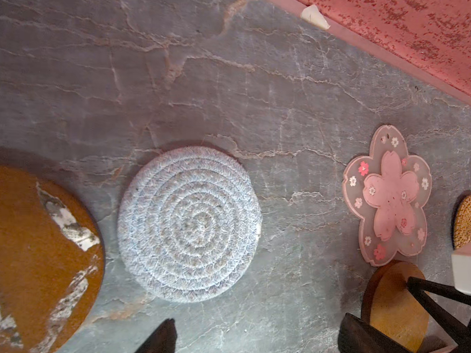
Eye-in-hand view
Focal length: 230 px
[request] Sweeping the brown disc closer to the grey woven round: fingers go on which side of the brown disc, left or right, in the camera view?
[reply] right
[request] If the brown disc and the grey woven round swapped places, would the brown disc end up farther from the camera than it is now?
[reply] no
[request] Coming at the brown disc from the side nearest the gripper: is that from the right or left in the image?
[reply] left
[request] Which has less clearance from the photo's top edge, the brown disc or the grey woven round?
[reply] the grey woven round
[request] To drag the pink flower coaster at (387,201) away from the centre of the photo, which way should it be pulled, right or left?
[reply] right
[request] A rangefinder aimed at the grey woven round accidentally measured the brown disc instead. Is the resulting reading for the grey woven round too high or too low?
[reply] too high
